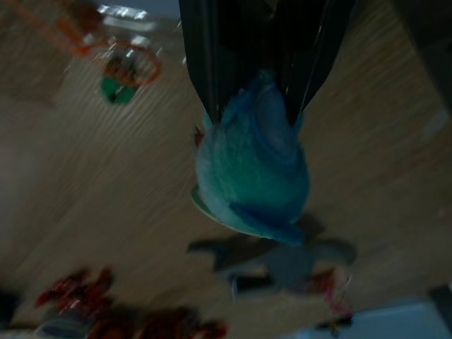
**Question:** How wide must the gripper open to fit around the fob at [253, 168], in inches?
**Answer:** 1.3 in

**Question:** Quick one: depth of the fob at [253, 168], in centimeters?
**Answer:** 7.0 cm

